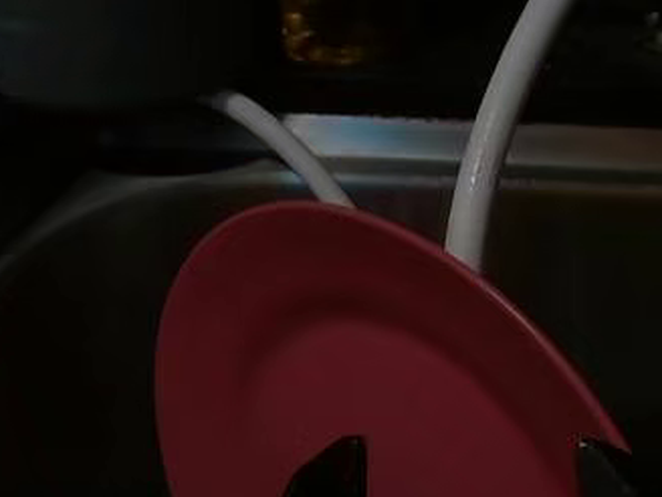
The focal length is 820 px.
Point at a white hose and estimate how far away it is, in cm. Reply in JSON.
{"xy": [233, 104], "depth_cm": 32.2}
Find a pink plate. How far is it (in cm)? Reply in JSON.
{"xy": [317, 322], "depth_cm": 22.9}
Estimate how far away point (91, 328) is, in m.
0.31
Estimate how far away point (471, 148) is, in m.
0.20
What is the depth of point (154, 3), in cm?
29.2
